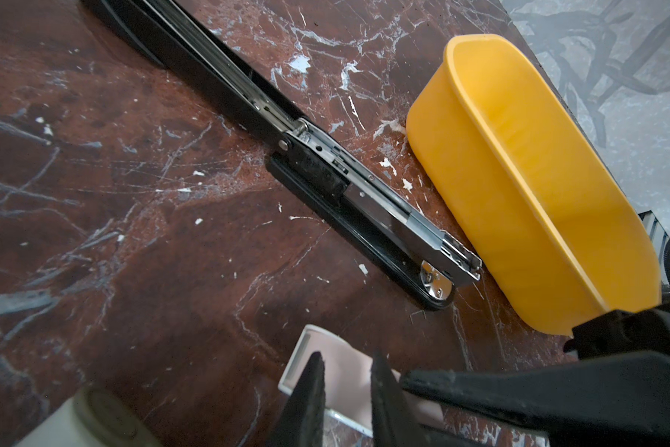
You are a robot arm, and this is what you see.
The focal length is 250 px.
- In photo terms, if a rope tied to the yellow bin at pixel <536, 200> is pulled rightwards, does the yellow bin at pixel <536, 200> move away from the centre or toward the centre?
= away from the centre
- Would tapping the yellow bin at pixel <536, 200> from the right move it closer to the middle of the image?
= yes
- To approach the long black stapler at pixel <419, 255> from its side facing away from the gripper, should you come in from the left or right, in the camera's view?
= right
